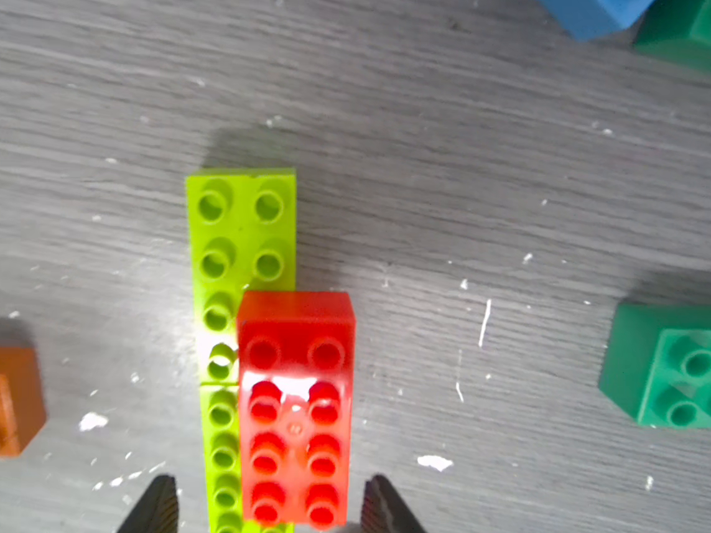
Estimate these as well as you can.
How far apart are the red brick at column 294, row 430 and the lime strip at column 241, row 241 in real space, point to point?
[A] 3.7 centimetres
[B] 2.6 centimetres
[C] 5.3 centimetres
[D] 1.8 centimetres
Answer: [C] 5.3 centimetres
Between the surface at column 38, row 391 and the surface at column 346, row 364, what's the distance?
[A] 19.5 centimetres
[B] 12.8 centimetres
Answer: [B] 12.8 centimetres
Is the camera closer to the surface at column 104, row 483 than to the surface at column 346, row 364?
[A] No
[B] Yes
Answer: [A] No
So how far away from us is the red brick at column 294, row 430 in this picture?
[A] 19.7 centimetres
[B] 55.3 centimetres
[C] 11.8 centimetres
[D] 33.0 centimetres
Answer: [C] 11.8 centimetres
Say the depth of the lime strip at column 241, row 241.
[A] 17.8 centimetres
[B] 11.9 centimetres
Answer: [B] 11.9 centimetres
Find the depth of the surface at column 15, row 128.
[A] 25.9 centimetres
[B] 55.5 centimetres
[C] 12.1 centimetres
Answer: [C] 12.1 centimetres
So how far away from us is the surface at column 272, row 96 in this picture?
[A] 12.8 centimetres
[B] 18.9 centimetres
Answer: [A] 12.8 centimetres
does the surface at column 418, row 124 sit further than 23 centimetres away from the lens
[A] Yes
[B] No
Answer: [B] No
